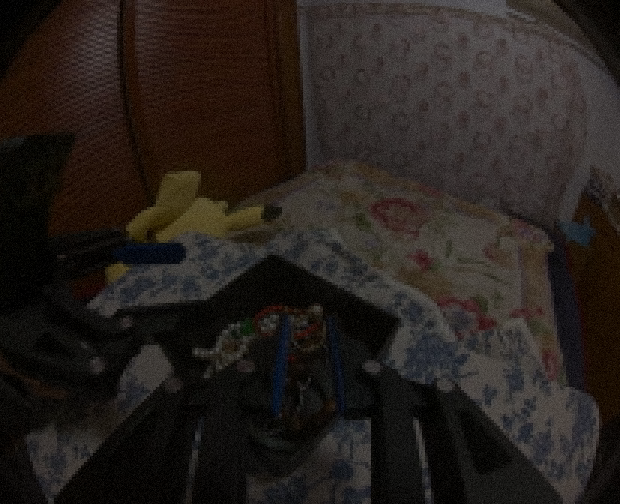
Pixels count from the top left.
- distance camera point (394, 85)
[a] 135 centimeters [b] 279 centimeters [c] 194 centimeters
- a
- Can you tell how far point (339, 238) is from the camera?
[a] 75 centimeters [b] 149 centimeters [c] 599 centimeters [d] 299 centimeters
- a
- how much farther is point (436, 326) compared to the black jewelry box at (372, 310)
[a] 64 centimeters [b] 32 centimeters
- b
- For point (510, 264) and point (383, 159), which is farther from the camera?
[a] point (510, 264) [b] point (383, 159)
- b
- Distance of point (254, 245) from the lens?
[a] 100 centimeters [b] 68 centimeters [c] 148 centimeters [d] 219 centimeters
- b
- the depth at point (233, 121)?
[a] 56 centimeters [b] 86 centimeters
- b
